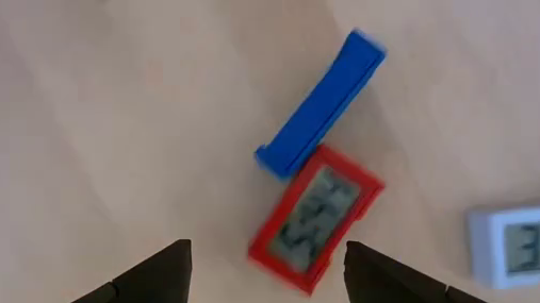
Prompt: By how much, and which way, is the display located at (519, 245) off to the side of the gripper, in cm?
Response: My estimate is 11.8 centimetres to the right.

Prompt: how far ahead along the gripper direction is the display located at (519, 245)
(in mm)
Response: About 40 millimetres.

